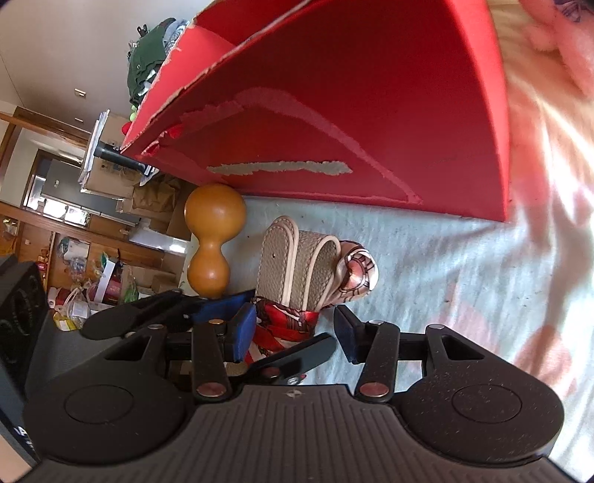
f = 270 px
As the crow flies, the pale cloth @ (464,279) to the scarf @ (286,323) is 9.9 cm.
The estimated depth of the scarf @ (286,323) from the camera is 14.8 cm.
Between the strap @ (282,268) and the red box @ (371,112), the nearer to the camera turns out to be the red box.
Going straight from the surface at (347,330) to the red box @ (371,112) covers 8.2 cm.
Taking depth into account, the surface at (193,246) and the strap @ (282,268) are 23.2 cm apart.
